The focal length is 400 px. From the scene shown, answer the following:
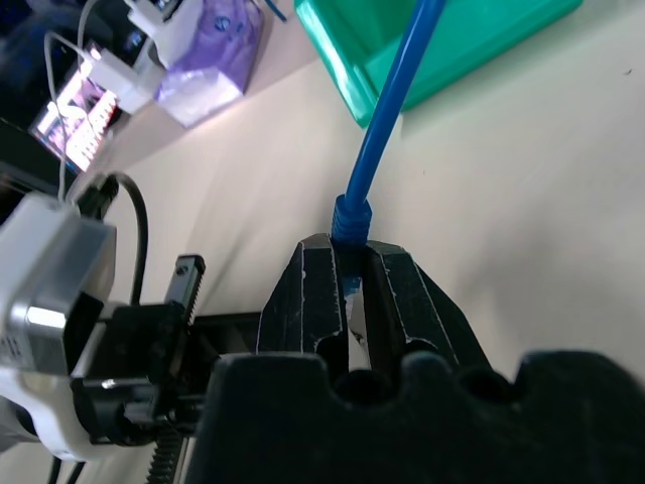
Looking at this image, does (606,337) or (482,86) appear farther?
(482,86)

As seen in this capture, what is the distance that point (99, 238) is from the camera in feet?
0.41

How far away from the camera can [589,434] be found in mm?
47

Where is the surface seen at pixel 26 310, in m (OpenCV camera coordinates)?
(-0.076, 0.018, 0.104)

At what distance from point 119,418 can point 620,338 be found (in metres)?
0.17

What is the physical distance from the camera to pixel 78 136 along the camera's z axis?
0.88m

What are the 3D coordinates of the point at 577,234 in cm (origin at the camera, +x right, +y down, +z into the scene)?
(8.8, -0.2, 13.3)

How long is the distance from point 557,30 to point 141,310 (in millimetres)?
214

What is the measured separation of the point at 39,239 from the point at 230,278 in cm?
14.6

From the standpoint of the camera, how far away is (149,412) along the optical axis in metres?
0.14

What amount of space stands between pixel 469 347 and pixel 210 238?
25.1 centimetres

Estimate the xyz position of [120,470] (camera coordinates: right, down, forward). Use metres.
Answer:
(-0.120, 0.140, 0.242)

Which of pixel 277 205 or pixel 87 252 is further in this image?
pixel 277 205

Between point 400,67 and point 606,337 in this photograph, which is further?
point 606,337

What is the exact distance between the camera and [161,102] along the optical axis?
15.02 inches

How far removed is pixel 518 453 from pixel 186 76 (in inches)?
14.90

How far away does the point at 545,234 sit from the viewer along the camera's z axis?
13.9cm

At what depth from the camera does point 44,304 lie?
106 millimetres

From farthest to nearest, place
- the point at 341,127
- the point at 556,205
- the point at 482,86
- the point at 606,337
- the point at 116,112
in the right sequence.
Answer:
the point at 116,112
the point at 341,127
the point at 482,86
the point at 556,205
the point at 606,337

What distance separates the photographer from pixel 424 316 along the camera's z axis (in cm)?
7.1

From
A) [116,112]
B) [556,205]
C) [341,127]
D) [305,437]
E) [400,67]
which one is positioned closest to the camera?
[305,437]

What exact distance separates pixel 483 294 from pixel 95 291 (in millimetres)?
131

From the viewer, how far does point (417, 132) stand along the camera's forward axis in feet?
0.66
